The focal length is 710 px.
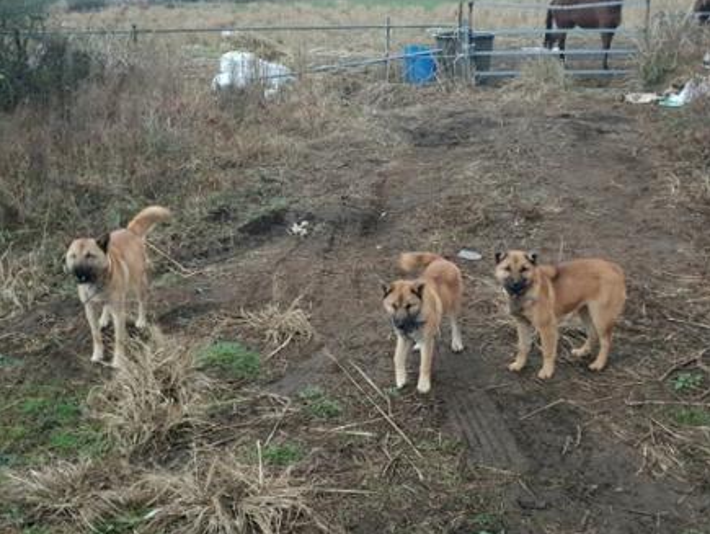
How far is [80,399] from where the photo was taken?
5407 mm

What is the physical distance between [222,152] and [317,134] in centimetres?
216

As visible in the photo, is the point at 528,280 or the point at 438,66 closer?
the point at 528,280

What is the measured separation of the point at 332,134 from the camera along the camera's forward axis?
11971 millimetres

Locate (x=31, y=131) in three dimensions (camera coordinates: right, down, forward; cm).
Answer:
(-420, -176, 953)

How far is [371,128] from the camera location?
40.3ft

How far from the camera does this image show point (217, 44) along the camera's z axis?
21.1 metres

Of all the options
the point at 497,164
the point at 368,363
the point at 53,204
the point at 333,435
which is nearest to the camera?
the point at 333,435

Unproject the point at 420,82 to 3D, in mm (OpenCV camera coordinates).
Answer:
(1441, -4048, 15631)

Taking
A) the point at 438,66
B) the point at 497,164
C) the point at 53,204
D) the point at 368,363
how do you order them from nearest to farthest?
1. the point at 368,363
2. the point at 53,204
3. the point at 497,164
4. the point at 438,66

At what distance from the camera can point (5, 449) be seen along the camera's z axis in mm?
4851

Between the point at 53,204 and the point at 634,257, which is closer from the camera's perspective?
the point at 634,257

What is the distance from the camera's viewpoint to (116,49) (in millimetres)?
12699

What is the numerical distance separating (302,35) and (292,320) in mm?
18384

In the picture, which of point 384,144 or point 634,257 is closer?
point 634,257

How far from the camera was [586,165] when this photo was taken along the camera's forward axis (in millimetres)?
9796

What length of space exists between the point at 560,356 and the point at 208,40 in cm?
1929

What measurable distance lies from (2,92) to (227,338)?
6858mm

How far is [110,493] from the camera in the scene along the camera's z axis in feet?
13.9

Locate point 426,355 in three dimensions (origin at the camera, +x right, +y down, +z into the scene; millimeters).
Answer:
(524, 640, 5150)

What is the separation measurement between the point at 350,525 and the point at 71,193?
20.2 feet

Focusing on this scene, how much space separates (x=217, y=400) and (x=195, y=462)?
0.73m

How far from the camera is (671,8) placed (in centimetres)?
1577
